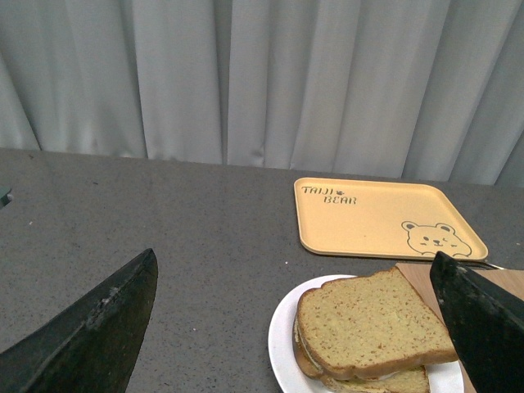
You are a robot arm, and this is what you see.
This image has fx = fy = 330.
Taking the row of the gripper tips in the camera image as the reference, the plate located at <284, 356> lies below it.
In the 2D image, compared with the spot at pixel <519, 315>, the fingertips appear higher.
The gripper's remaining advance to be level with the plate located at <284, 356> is 0.13 meters.
